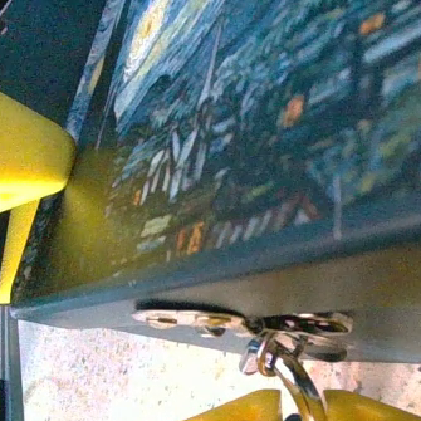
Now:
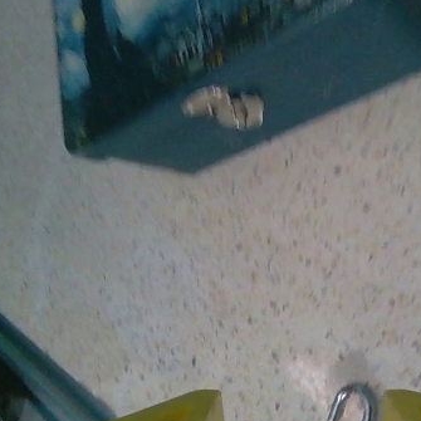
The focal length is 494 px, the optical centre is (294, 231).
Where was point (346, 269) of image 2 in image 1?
out of view
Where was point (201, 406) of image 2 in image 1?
on the gripper
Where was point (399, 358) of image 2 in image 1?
out of view
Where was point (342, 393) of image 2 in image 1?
out of view
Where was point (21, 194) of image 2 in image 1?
hidden
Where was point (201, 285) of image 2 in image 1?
out of view
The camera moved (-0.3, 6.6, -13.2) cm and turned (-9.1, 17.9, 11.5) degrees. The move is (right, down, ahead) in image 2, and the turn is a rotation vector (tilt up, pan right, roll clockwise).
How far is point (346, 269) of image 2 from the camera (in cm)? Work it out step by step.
In image 1: out of view, so can't triangulate
Depth by eye: about 22.9 cm
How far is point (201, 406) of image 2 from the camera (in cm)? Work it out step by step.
In image 1: it moves with the camera, so can't triangulate
Depth by eye: about 8.2 cm
